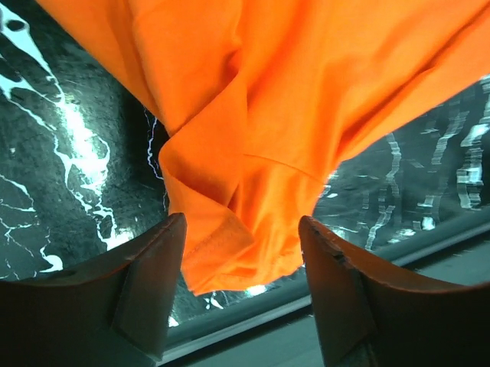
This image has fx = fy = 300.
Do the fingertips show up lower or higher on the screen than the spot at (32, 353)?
In the photo, the fingertips appear higher than the spot at (32, 353).
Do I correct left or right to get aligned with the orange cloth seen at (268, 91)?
Right.
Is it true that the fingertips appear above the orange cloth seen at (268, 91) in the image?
No.
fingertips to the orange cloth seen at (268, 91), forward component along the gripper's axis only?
Roughly 0.065 meters ahead of the tips.
